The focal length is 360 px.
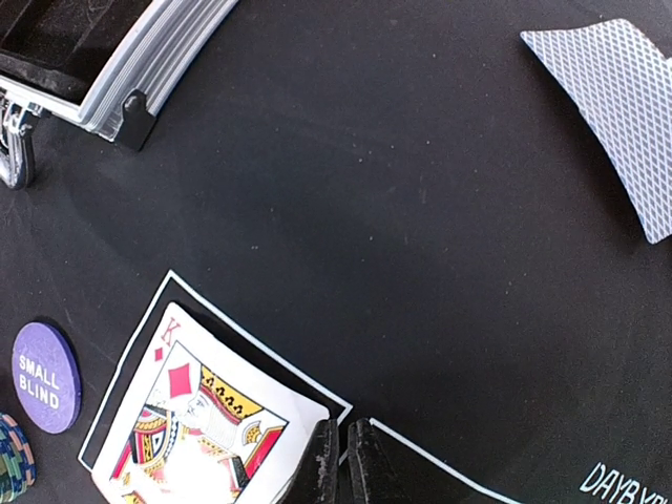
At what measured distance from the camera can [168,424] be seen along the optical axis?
0.097 meters

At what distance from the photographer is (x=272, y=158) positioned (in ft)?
0.348

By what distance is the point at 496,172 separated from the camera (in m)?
0.098

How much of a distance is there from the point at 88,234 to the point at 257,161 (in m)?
0.072

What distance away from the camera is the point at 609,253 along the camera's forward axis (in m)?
0.090

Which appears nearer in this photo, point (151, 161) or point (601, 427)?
point (601, 427)

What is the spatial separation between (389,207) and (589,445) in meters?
0.101

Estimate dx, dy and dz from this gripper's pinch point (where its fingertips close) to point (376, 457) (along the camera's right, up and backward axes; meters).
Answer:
(0.007, 0.006, 0.023)

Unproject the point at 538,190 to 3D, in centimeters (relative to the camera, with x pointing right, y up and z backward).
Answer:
(6.0, 1.8, -9.5)

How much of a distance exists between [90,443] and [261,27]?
0.173 meters

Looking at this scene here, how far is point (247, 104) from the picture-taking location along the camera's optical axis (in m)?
0.110

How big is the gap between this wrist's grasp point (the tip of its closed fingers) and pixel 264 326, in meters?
0.039

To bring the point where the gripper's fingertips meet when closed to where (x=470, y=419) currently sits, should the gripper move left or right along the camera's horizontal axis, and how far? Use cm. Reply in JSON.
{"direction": "right", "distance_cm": 3.7}

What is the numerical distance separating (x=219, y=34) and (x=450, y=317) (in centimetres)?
13.0

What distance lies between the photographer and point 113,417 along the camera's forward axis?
0.335 feet

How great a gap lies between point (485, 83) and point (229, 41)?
0.093 m

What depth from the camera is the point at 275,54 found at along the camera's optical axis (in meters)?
0.111

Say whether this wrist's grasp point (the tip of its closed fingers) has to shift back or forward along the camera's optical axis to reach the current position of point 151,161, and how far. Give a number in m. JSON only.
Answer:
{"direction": "forward", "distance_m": 0.018}

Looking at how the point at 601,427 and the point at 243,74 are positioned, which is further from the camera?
the point at 243,74

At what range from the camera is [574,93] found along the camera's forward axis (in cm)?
9.1

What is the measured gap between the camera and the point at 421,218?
9.8 cm

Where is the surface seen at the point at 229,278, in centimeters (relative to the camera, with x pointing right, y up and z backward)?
(-3.2, -0.8, -10.3)

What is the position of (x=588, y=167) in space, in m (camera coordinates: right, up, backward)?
(0.081, 0.027, -0.094)

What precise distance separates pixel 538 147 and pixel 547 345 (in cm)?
6.0

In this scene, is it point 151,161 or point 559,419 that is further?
point 151,161
